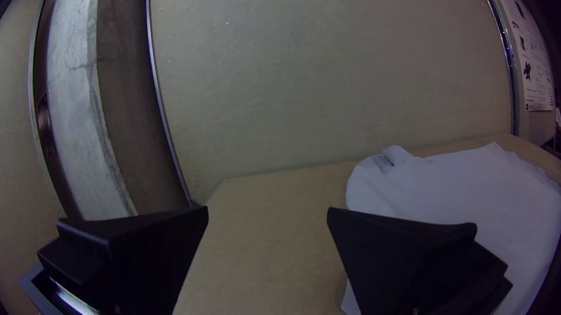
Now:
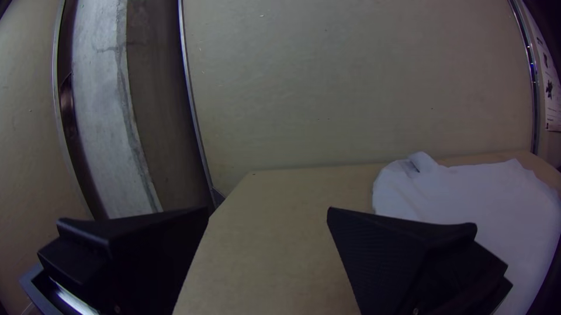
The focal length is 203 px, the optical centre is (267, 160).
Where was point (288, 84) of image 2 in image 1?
[256, 90]
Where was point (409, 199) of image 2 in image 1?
[384, 194]
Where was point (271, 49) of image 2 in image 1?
[237, 56]
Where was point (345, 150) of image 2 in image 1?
[318, 150]
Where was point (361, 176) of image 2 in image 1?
[335, 175]
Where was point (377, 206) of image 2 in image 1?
[350, 204]
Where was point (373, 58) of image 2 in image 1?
[339, 57]
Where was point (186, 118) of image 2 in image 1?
[159, 131]
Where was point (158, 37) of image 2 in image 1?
[128, 51]
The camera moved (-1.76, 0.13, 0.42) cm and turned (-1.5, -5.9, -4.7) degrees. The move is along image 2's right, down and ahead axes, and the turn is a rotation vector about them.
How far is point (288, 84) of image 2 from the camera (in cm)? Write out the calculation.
In image 1: (256, 90)
Lens distortion: small
Corrected for the turn = (256, 90) rotated by (1.5, 5.9, 4.7) degrees = (283, 84)
Parallax in x = 283 - 288 = -5 px, too small to triangulate
Estimated depth ≈ 52.6 cm
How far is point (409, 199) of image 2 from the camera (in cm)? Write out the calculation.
In image 1: (384, 194)
Lens distortion: too large to triangulate
Estimated depth ≈ 28.7 cm
